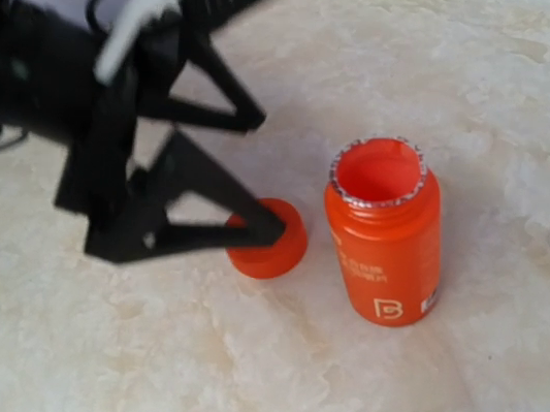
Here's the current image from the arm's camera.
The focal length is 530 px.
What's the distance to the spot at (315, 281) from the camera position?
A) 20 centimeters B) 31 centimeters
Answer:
B)
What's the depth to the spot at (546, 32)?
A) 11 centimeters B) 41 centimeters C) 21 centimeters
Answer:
B)
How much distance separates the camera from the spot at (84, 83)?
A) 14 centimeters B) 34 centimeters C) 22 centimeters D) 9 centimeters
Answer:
C)
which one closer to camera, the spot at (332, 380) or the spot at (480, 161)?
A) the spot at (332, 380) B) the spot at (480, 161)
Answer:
A)
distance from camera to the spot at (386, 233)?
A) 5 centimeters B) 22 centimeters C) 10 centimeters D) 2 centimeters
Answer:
B)
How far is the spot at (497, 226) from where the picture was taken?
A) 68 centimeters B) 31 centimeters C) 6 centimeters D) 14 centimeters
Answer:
B)
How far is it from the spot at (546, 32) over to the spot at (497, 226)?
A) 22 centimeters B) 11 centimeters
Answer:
A)
